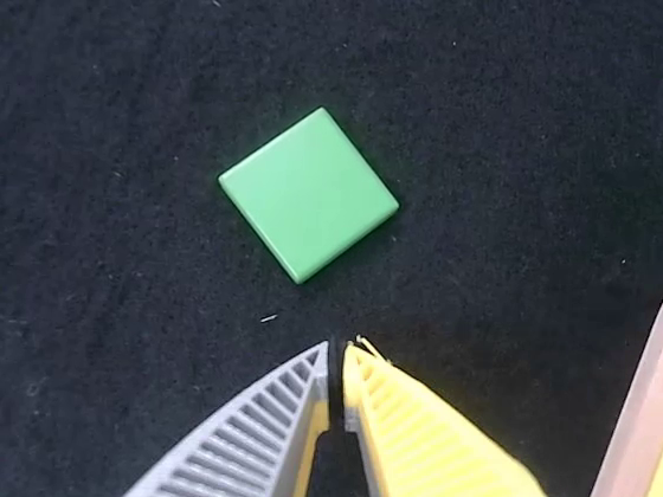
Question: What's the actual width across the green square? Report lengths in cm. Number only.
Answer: 3.5

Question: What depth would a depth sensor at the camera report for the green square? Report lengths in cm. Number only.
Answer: 14.4

